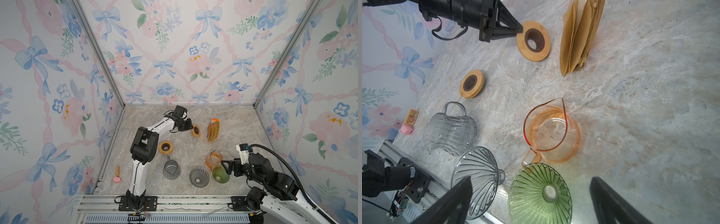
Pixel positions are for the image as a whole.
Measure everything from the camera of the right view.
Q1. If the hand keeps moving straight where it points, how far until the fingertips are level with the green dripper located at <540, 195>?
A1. Approx. 3.2 in.

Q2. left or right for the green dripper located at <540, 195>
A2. Right.

